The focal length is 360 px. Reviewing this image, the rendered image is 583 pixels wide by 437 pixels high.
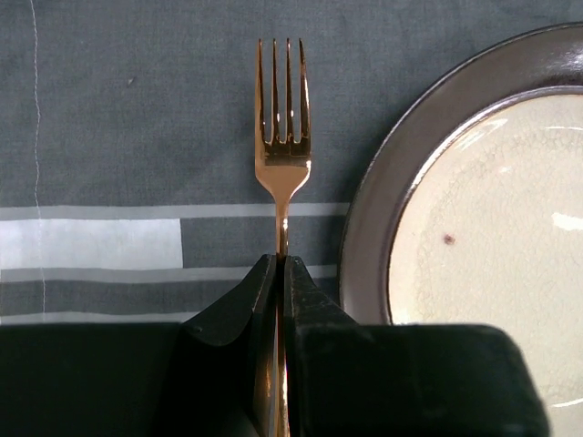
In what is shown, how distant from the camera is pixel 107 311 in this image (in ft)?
0.562

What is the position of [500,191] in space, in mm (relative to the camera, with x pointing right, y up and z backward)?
(102, 16, -174)

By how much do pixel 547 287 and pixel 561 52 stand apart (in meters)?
0.111

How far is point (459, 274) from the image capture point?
176 mm

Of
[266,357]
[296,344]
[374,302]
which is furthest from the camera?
[374,302]

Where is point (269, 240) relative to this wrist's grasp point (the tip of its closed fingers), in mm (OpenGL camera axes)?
(-6, 8, -24)

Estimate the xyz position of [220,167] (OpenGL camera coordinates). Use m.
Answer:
(-0.035, 0.027, -0.170)

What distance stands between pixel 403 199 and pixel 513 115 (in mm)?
69

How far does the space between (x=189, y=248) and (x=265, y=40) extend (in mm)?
105

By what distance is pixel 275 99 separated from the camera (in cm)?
14.8

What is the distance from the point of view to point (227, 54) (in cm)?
16.7

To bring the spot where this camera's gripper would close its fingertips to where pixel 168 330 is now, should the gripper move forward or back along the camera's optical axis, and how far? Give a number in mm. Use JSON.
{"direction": "back", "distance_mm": 114}

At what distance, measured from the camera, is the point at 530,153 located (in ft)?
0.569

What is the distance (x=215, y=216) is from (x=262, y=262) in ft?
0.165

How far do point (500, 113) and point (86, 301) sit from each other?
0.714ft

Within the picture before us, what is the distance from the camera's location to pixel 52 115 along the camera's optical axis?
16.6 centimetres

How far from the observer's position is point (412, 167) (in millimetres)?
161

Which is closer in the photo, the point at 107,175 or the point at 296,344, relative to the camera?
the point at 296,344

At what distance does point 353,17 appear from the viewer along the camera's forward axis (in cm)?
16.8

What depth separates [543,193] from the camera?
0.577ft

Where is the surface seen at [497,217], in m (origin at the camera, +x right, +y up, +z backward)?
(0.101, 0.003, -0.175)

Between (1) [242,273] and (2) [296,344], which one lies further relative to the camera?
(1) [242,273]

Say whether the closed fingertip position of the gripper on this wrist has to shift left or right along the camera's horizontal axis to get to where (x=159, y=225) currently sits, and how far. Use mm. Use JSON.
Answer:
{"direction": "left", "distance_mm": 58}

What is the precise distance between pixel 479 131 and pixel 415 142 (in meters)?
0.036

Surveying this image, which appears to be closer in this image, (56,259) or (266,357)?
(266,357)

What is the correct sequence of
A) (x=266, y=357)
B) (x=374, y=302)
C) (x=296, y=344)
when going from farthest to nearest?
(x=374, y=302) > (x=266, y=357) > (x=296, y=344)

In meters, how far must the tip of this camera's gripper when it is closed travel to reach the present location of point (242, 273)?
0.032
